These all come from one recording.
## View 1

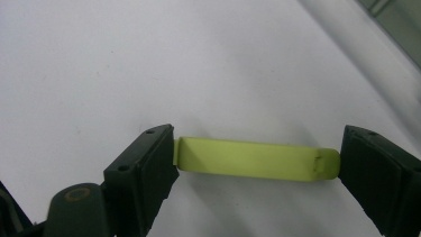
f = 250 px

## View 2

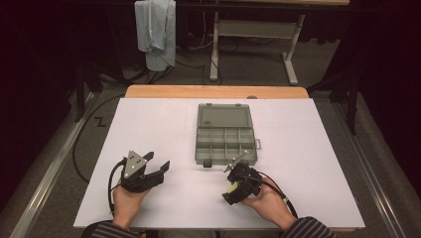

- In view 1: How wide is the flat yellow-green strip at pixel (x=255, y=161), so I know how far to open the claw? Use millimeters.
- 12 millimeters
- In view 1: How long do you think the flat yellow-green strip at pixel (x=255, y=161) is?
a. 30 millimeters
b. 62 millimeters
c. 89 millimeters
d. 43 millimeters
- b. 62 millimeters
